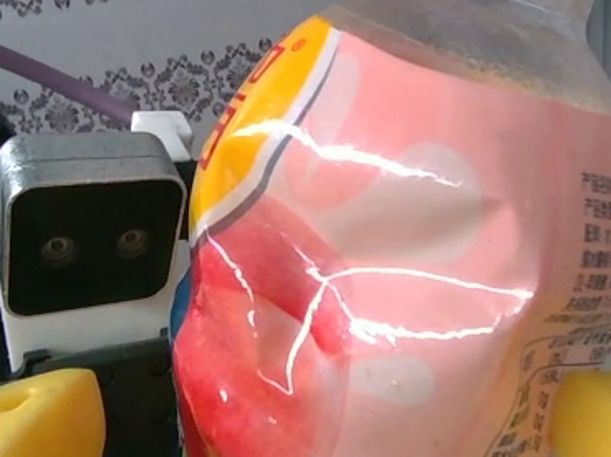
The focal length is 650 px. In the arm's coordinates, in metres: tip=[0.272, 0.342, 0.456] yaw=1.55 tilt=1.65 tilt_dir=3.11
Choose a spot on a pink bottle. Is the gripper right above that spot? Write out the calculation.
Pink bottle: pixel (413, 298)
Where the gripper would land: (334, 402)
Offset right in the picture: about 0.012 m
Offset up in the picture: about -0.012 m, ignoring height (the point only appears above the landing spot because of the viewpoint)
Picture right, in the arm's axes = (cos(yaw), sin(yaw)) = (cos(1.55), sin(1.55)) = (0.021, 1.000)
Picture up, in the arm's axes = (-sin(yaw), cos(yaw)) = (-1.000, 0.021)
Move = offset right * picture right + offset up * picture up = 0.012 * (0.021, 1.000) + (-0.012) * (-1.000, 0.021) = (0.012, 0.012) m
Goal = tip + move = (0.272, 0.342) + (0.012, 0.012) = (0.284, 0.354) m
Length of the move = sqrt(0.012^2 + 0.012^2) = 0.017 m
Lined up (within 0.02 m)? 0.017 < 0.02, so yes
